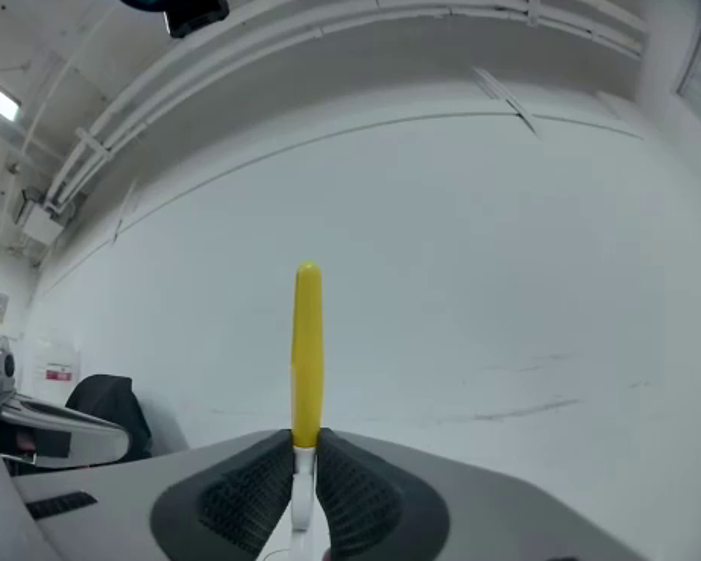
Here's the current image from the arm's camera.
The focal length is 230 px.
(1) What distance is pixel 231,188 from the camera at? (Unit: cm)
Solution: Its depth is about 99.9 centimeters.
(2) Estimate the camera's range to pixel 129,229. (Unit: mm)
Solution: 1154 millimeters or so.
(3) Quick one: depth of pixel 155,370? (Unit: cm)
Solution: Its depth is about 66.5 centimeters.
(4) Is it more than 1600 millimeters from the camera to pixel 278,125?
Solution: No
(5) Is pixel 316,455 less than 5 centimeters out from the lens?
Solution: No
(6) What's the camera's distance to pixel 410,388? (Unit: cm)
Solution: 52.5 centimeters or so.
